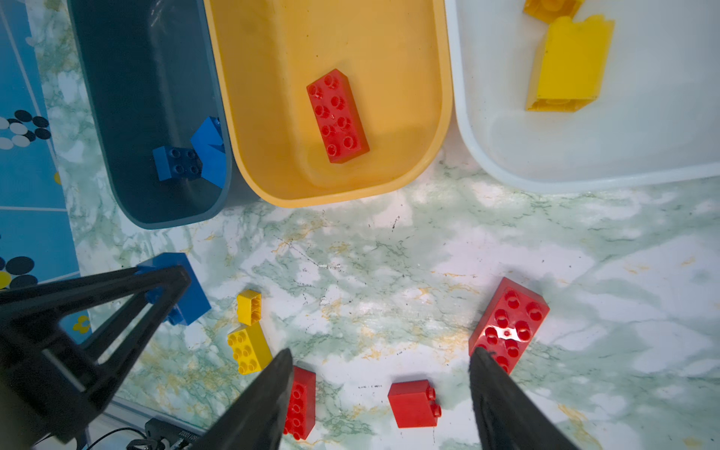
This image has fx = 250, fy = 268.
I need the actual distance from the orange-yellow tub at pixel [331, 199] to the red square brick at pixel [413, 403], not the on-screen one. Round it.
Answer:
0.19 meters
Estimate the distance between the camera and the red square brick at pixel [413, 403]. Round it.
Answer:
0.23 meters
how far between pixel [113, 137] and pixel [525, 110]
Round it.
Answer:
0.38 meters
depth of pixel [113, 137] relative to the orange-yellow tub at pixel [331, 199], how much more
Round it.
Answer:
0.08 meters
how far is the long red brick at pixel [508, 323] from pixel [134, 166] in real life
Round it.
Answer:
0.38 meters
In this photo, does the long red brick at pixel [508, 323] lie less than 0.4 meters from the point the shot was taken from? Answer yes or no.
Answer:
yes
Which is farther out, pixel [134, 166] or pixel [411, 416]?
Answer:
pixel [134, 166]
